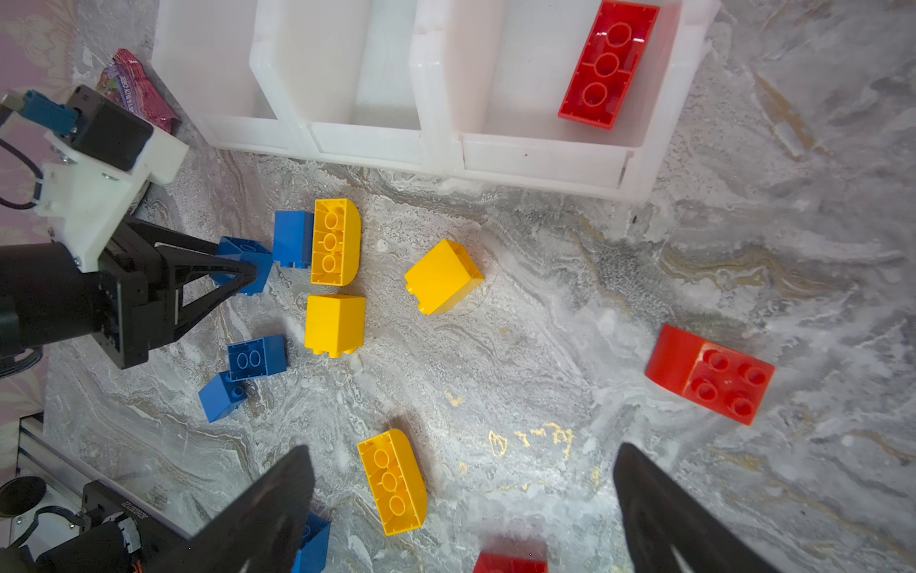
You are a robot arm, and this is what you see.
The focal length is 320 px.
Camera-to-red lego @ 717,376 range? ~17.1 cm
Camera-to-small yellow lego @ 335,313 range? ~24.3 cm
sideways offset the small yellow lego @ 335,313 vs gripper 9.4 cm left
Would the gripper have to move left or right to meet the red lego @ 717,376? right
